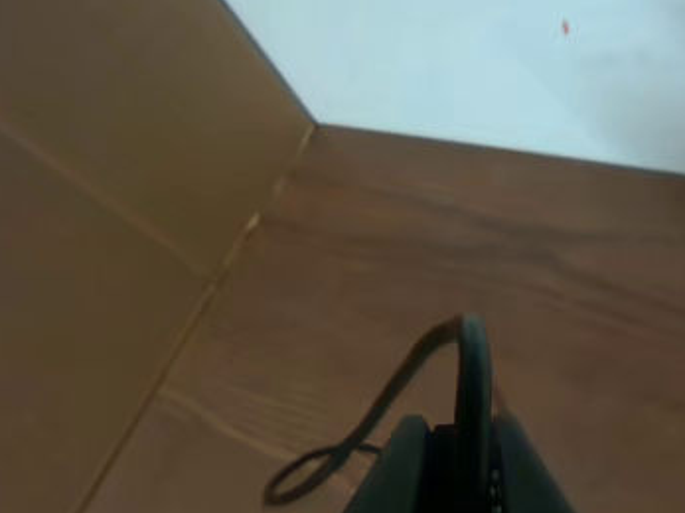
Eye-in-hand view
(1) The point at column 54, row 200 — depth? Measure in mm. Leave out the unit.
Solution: 585
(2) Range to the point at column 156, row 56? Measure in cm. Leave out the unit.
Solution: 62.2
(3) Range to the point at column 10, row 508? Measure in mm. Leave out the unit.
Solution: 616
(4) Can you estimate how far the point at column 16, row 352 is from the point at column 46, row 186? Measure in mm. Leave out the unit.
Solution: 140
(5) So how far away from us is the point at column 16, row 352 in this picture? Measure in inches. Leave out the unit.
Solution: 23.2
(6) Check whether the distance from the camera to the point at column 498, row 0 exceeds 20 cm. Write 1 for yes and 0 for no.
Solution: 1
